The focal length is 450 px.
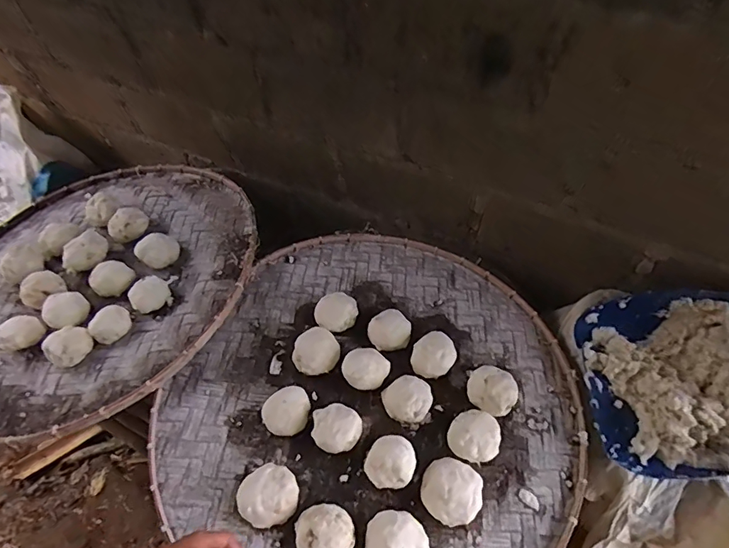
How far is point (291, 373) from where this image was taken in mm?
811

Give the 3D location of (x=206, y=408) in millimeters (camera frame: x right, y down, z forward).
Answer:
(-268, 227, 767)

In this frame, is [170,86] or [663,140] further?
[170,86]

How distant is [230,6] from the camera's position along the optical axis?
0.784 metres

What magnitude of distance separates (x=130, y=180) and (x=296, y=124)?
47.8cm

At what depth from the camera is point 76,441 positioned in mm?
1313

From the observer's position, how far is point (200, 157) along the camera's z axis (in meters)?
1.215

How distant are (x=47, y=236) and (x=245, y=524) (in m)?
0.702

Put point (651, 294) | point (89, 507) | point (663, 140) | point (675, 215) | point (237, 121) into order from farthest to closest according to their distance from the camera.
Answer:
point (89, 507), point (237, 121), point (651, 294), point (675, 215), point (663, 140)

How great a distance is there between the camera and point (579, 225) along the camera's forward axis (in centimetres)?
84.0

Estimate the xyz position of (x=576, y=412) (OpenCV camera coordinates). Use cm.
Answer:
(36.5, 23.7, 77.9)

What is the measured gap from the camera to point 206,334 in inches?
31.89

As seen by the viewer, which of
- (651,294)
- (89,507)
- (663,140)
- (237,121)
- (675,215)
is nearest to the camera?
(663,140)

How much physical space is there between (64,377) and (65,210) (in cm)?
50.1

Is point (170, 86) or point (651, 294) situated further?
point (170, 86)

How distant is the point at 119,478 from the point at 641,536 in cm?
127.3

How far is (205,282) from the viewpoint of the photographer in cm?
90.6

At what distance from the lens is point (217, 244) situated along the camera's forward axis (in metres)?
0.977

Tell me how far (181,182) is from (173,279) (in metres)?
0.314

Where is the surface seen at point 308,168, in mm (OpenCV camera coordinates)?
(-132, -250, 1076)

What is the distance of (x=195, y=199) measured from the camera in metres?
1.070

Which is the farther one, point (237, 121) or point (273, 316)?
point (237, 121)

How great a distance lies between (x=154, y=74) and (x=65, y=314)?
1.891 ft
